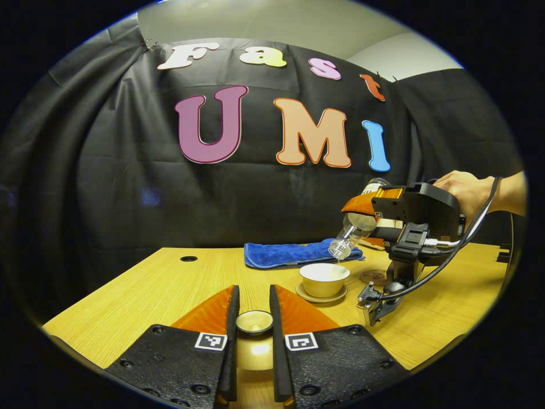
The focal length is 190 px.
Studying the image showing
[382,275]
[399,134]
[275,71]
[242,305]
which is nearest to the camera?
[242,305]

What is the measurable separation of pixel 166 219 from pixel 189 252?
0.157m

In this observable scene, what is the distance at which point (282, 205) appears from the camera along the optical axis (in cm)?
65.2

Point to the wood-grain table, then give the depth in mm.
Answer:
[149,290], 245 mm

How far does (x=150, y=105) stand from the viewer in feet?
1.614

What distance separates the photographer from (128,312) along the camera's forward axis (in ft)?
0.512

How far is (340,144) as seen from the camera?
2.188 feet

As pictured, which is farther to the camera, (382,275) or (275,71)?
(275,71)

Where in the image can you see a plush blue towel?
(289, 254)

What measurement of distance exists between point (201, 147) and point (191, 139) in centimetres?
6.0

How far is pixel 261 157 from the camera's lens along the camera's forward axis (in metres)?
0.602

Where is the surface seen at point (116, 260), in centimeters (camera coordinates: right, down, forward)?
(-56.4, 23.0, 45.8)

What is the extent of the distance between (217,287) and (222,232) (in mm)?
337

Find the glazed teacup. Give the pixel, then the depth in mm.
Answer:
(323, 280), 245 mm

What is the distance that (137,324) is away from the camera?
13.7cm

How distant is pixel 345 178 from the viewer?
69.4cm

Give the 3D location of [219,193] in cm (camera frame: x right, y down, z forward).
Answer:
(-18.0, -4.1, 60.6)

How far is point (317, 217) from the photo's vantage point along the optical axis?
26.99 inches

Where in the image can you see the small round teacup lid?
(254, 322)

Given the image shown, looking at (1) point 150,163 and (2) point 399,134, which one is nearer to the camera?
(1) point 150,163

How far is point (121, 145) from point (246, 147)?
46.8cm
